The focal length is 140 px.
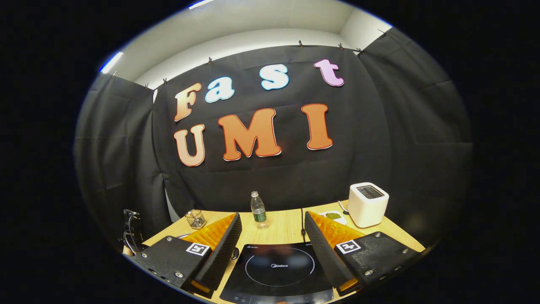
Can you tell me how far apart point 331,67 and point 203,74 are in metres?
0.952

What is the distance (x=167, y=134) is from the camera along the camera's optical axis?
32.21 inches

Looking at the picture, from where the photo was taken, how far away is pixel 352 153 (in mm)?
679

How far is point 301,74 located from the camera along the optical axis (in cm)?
68.9

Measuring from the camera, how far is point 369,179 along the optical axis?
2.191 ft

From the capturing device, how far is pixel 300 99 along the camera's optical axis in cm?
70.0

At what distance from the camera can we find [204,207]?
822 mm

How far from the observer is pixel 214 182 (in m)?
0.791

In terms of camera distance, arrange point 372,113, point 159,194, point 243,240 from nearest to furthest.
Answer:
1. point 243,240
2. point 372,113
3. point 159,194

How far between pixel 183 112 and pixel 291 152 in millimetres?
824

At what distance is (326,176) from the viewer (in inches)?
27.77

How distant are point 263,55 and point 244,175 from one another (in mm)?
974

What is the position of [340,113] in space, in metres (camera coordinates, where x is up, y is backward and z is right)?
(0.276, -0.676, 0.405)

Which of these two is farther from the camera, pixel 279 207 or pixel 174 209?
pixel 174 209

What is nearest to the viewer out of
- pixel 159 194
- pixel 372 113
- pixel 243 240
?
pixel 243 240

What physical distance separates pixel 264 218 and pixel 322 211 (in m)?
0.292

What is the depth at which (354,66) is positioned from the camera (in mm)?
634

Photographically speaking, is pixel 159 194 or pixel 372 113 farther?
pixel 159 194

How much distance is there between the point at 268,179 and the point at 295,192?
0.179m

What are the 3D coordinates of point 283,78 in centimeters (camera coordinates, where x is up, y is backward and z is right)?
(54.7, -71.1, 7.5)

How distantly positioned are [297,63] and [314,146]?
647mm

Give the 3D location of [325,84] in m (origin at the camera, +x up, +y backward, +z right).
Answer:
(0.502, -0.676, 0.339)
